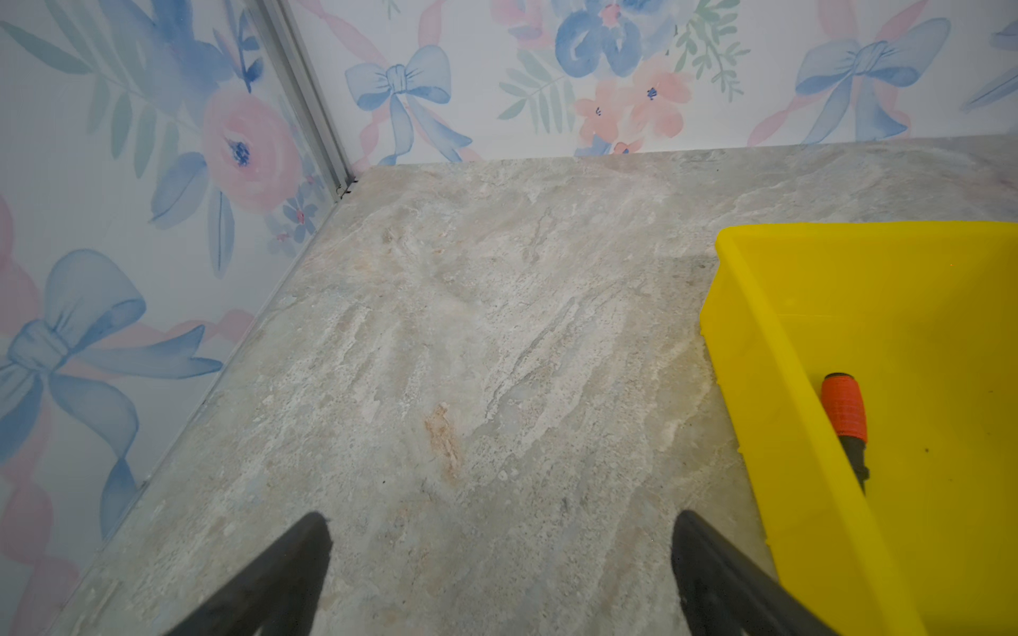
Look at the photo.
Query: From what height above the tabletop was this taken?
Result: Around 0.226m.
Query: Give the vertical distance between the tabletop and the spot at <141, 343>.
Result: Around 0.028m.
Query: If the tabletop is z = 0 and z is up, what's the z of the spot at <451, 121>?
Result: Around 0.045m.
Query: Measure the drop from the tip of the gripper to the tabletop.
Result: Around 0.123m.
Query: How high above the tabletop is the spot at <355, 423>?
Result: Around 0.000m.
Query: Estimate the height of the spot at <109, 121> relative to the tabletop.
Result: Around 0.154m.
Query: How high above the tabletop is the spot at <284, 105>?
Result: Around 0.095m.
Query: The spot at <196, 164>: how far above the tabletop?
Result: Around 0.100m.
